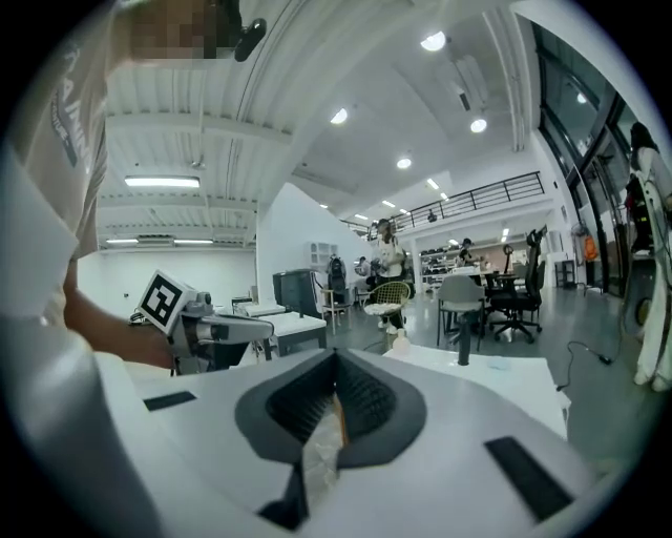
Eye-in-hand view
Q: Which sits in front relative to the camera, the tap at pixel (462,337) or pixel (361,318)?
A: tap at pixel (462,337)
Q: Which sits in front relative to the camera, pixel (407,133) or pixel (268,145)?
A: pixel (268,145)
Q: Which sits in front relative to the camera, pixel (351,194) or pixel (240,158)?
A: pixel (240,158)
Q: Which sits in front relative to the camera, pixel (193,273) or pixel (263,205)?
A: pixel (263,205)
Q: Distance between the tap at pixel (462,337) and pixel (240,158) please
Give it in metres.
A: 2.81
